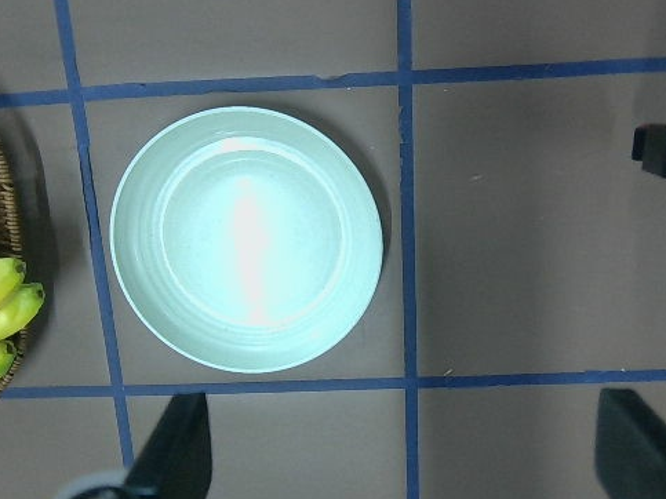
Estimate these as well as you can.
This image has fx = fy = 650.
Comparing the point at (619,21) and the point at (233,454), the more distant object is the point at (233,454).
From the camera's viewpoint, the farther of the point at (272,32) and the point at (572,465) is the point at (572,465).
The image puts the point at (403,170) at a depth of 47.1 centimeters.
By my estimate, the point at (433,272) is 49.0 centimeters from the camera.
